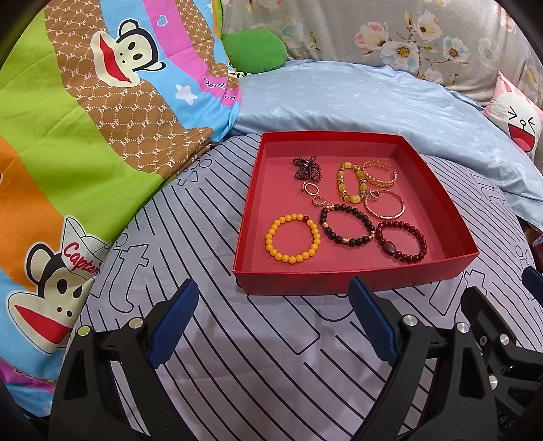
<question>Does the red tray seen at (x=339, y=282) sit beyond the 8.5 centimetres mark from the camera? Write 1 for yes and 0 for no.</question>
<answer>1</answer>
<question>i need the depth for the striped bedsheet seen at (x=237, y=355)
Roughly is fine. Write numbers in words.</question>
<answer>Fifteen centimetres.</answer>
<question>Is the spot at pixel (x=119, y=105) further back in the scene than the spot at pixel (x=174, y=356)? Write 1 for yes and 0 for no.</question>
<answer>1</answer>
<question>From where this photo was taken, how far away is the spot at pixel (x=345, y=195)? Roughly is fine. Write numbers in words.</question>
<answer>Twenty-six centimetres.</answer>
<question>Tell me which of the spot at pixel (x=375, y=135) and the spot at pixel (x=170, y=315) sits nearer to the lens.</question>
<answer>The spot at pixel (x=170, y=315).</answer>
